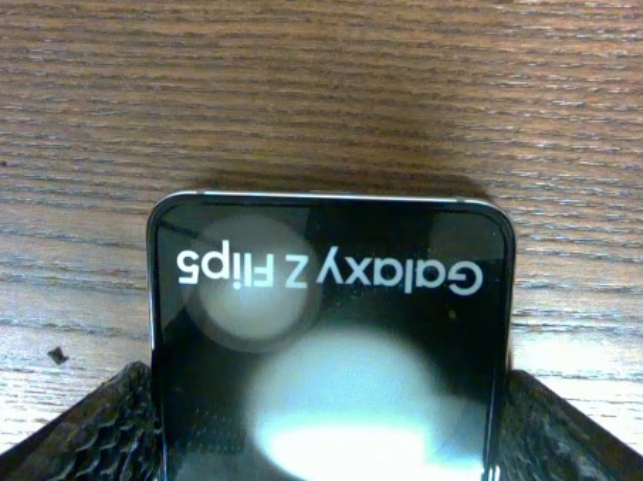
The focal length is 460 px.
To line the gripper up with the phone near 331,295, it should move 0.1 cm to the left and 2.4 cm up.
